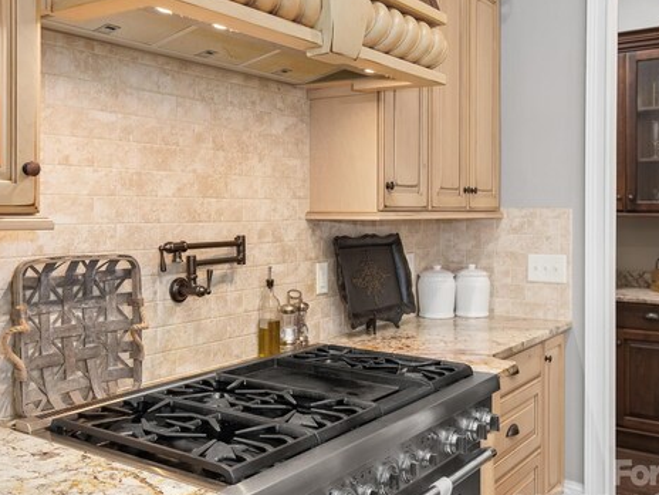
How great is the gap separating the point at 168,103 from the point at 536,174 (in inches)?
73.2

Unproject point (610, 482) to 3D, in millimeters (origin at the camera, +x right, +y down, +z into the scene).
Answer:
(1215, 1018, 3246)

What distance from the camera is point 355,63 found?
200 cm

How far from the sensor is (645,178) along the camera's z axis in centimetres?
445

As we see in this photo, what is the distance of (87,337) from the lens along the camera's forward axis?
1868 mm

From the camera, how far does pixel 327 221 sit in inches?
111

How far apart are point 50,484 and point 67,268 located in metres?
0.66

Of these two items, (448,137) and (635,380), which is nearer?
(448,137)

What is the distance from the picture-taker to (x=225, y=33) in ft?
6.04

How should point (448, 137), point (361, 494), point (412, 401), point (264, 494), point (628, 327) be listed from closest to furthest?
point (264, 494)
point (361, 494)
point (412, 401)
point (448, 137)
point (628, 327)

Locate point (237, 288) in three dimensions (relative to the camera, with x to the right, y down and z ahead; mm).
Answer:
(-300, 132, 2403)

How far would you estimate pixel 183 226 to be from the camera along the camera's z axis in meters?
2.19

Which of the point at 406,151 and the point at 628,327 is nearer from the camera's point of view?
the point at 406,151

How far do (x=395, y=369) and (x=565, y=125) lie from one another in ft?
5.21

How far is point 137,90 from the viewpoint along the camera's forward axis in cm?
203

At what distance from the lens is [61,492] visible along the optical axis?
127 centimetres

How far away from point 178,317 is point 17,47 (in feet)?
3.32

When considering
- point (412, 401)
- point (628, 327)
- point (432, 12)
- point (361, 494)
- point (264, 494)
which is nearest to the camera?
point (264, 494)

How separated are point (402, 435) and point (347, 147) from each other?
1173 mm

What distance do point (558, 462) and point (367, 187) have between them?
1563 mm

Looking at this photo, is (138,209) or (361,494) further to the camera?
(138,209)

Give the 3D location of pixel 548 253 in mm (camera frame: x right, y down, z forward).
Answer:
(977, 28, 3318)

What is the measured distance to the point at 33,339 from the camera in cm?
174
